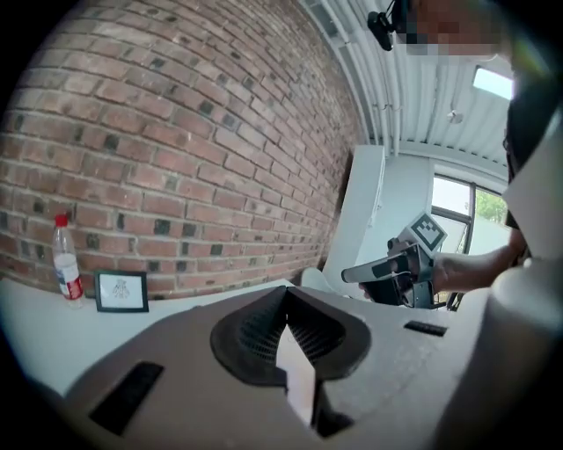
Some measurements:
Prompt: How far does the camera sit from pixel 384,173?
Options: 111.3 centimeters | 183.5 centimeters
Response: 183.5 centimeters

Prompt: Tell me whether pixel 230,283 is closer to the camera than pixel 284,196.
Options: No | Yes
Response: Yes

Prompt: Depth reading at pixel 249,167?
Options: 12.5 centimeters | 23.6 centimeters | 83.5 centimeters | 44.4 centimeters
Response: 44.4 centimeters

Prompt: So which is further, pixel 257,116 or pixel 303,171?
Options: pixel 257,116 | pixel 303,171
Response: pixel 303,171

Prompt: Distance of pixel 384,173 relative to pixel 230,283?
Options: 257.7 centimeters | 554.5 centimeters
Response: 257.7 centimeters

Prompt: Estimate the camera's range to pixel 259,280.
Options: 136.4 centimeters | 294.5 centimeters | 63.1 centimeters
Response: 63.1 centimeters

